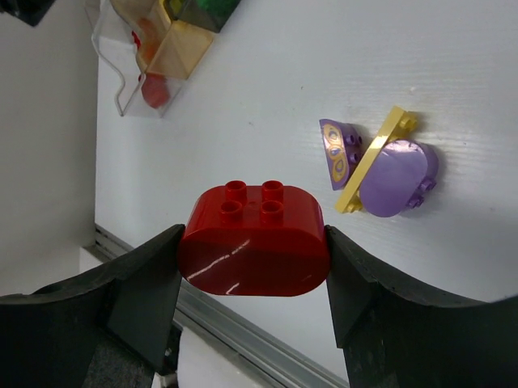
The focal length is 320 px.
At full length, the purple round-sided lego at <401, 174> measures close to 0.06 m.
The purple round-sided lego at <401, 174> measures 0.04 m across.
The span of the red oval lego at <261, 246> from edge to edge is 0.05 m.
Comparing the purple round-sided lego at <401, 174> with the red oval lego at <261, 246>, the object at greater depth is the purple round-sided lego.
